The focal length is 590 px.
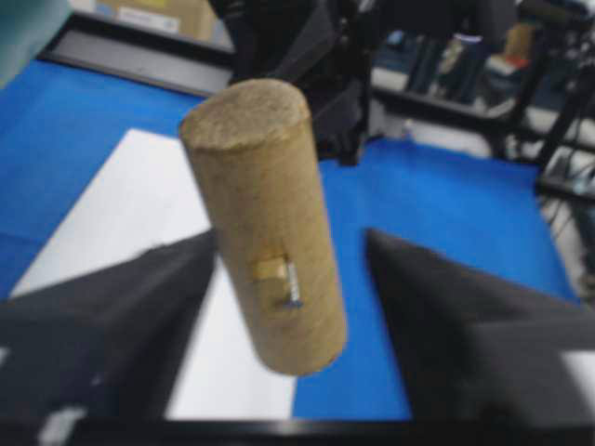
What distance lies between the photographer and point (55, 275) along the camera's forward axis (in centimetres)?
46.8

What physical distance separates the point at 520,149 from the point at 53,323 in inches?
34.45

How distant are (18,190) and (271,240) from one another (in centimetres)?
44.9

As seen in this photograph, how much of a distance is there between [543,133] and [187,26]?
2001 millimetres

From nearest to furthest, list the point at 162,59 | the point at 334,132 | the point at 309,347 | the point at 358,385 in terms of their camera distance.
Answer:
the point at 309,347 → the point at 334,132 → the point at 358,385 → the point at 162,59

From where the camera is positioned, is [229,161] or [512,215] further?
[512,215]

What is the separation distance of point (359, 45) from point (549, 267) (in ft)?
1.389

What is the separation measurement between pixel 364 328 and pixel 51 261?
266mm

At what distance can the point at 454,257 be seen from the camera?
2.035 ft

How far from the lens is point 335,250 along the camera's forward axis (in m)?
0.585

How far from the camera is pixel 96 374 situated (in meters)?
0.090

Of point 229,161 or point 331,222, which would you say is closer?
point 229,161

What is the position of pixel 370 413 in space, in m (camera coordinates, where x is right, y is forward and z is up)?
(0.061, 0.433, -0.142)

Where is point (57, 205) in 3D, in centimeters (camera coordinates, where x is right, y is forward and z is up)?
(-21.1, 54.1, 1.3)

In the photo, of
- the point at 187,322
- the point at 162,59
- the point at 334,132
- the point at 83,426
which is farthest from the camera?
the point at 162,59

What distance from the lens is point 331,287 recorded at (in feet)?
0.641

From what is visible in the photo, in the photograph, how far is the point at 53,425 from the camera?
85mm

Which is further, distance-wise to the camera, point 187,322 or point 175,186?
point 175,186

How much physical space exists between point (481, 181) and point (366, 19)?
481 millimetres

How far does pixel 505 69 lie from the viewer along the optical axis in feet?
10.667

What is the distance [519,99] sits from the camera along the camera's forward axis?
89.8 cm

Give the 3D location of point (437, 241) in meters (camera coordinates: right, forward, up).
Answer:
(0.162, 0.639, -0.023)

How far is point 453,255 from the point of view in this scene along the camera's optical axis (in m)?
0.626
